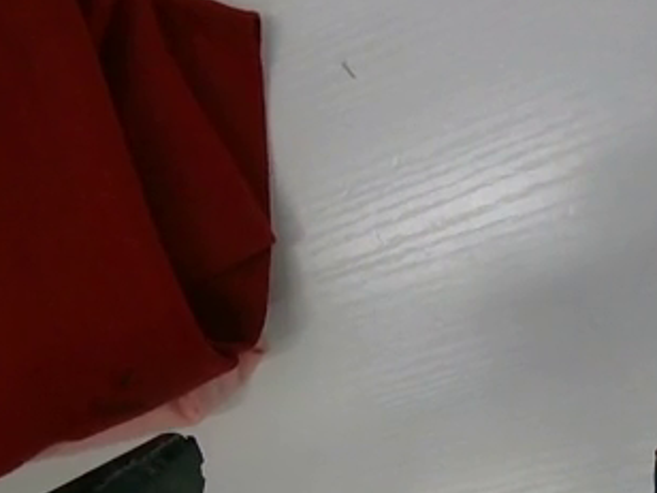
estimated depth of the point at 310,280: 31.2 centimetres.
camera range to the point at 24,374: 28.3 centimetres.
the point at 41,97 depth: 27.3 centimetres.
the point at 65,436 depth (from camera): 29.3 centimetres.
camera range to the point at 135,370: 27.5 centimetres.
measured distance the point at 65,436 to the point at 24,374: 2.6 centimetres.
